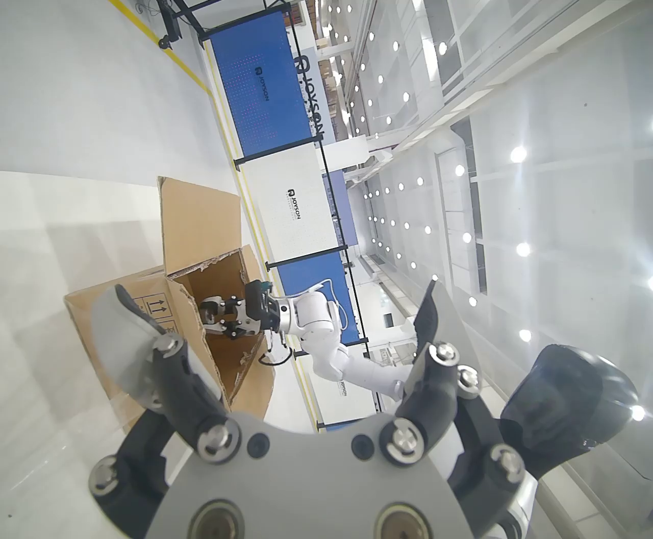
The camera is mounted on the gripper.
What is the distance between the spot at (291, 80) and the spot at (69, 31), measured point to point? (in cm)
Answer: 227.0 cm
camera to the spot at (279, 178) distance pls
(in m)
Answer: The spot at (279, 178) sits about 3.103 m away.
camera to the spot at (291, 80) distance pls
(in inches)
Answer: The camera is 108.8 in from the spot at (291, 80).
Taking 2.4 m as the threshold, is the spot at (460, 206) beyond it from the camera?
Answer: Yes
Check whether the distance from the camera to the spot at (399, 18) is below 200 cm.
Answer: No
